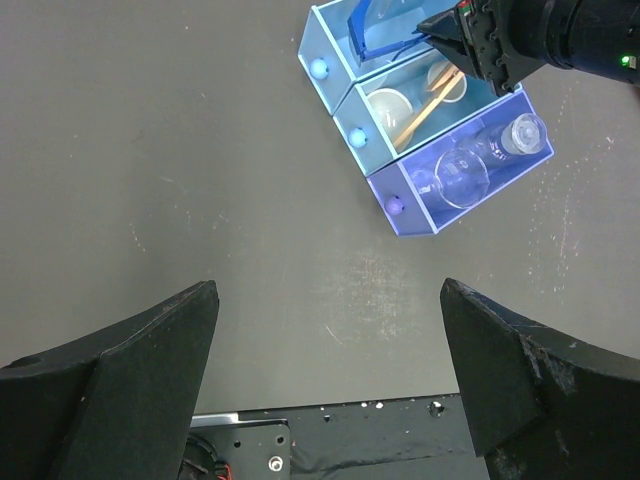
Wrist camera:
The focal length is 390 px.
I want to know how far the surface at x=13, y=241 is from the surface at x=229, y=369. Reply in plain English.
Answer: roughly 21.9 centimeters
Tell me: the surface at x=298, y=444 or the surface at x=575, y=130, which is nearer the camera? Reply in plain English.
Answer: That's the surface at x=298, y=444.
What's the distance to the surface at x=214, y=453 from the camera position? Reply in plain English.
Answer: The camera is 35.6 centimeters from the surface at x=214, y=453.
How far away does the surface at x=229, y=369 sit from the point where this was shot? Reply in plain English.
Answer: Around 37.3 centimeters.
what depth is the surface at x=175, y=97 at
Reply in plain English.
Answer: It's about 37.5 centimeters away.
